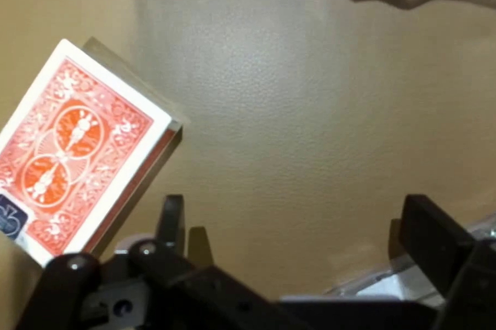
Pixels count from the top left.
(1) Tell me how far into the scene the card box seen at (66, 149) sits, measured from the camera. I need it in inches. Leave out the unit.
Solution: 7.4
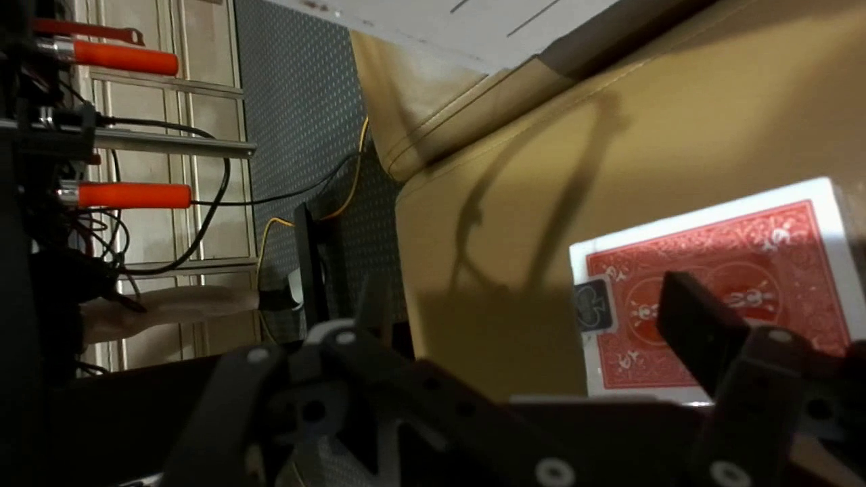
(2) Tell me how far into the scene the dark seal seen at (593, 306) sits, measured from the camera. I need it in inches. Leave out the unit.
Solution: 7.8
